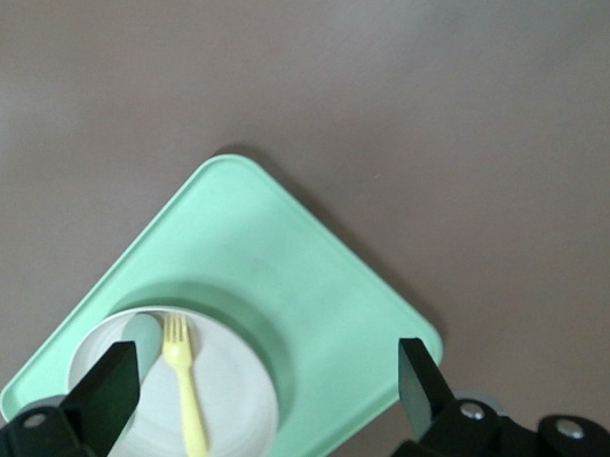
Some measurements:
If I draw an arrow from the gripper to the fork seen at (176, 343), does it point right or left? left
From the camera's view, if the gripper moved a little rightward, would the space between it and the fork seen at (176, 343) get smaller or larger? larger
